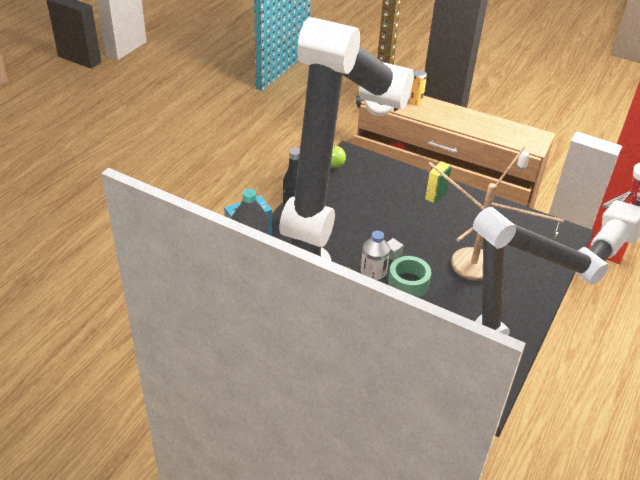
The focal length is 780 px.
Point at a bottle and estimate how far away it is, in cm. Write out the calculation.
Position in the image: (375, 257)
Edges: (362, 254), (388, 257)
Size in pixels = sqrt((388 - 362)**2 + (257 - 254)**2) = 26 px
Physical size ~ 6.4 cm
Depth = focal length * physical size / size in pixels = 780 * 6.4 / 26 = 192.0 cm
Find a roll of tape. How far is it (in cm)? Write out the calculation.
Position in the image: (411, 268)
Edges: (390, 266), (428, 282)
Size in pixels = sqrt((428 - 390)**2 + (282 - 266)**2) = 41 px
Physical size ~ 10.2 cm
Depth = focal length * physical size / size in pixels = 780 * 10.2 / 41 = 194.0 cm
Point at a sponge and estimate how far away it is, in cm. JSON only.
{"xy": [438, 183], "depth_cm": 196.2}
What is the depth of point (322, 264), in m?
1.298
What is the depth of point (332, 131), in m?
1.753
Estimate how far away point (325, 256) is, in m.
1.998
